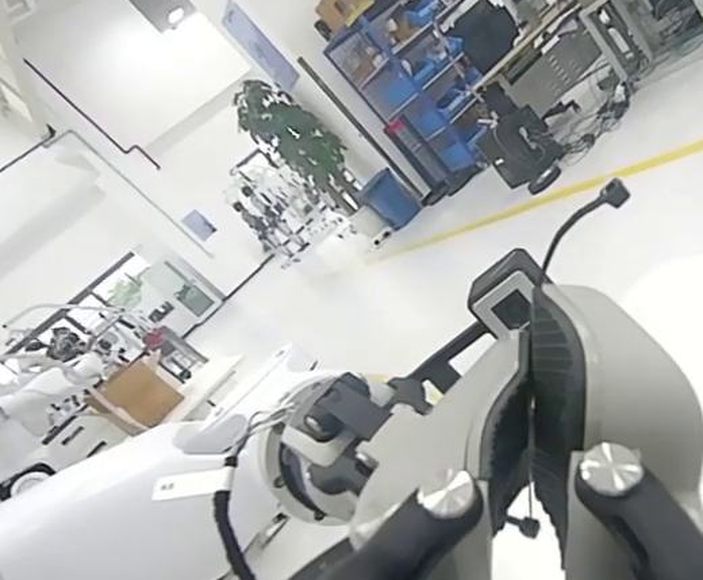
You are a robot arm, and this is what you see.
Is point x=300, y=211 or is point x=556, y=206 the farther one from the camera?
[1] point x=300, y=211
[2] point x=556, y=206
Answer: 1
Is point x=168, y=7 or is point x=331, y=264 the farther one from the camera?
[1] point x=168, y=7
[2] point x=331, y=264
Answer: 1
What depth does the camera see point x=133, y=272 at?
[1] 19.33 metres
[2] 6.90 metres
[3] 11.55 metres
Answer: 2
